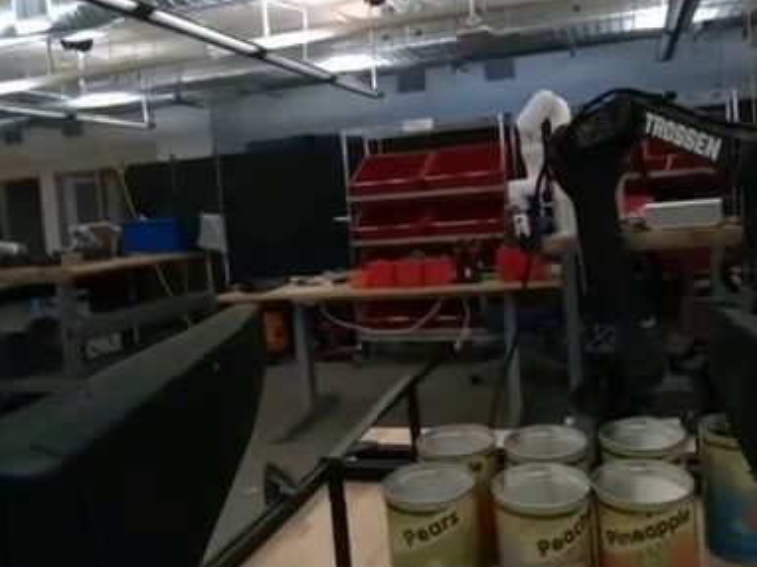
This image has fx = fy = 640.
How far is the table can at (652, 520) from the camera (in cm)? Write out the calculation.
Real size ≈ 6.3 cm
Opposite edges: (598, 524), (696, 517)
Size in the image = √((696 - 598)² + (524 - 517)²) = 98 px
Distance = focal length × real size / size in the image = 640 × 6.3 / 98 = 41.1 cm
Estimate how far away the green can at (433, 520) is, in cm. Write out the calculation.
Real size ≈ 6.0 cm
Opposite edges: (388, 524), (476, 518)
Size in the image = √((476 - 388)² + (524 - 518)²) = 88 px
Distance = focal length × real size / size in the image = 640 × 6.0 / 88 = 43.6 cm
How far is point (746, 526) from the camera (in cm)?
47.6
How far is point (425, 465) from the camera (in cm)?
47.1
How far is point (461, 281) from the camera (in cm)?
320.9
